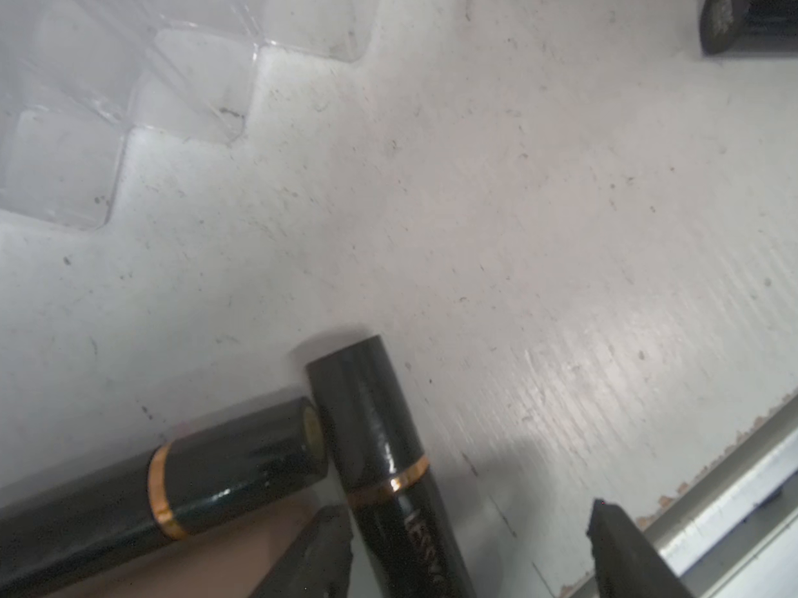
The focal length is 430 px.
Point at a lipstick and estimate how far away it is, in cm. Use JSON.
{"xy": [4, 560], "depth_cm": 9.1}
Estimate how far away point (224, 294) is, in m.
0.115
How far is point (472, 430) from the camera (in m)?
0.119
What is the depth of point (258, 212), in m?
0.118
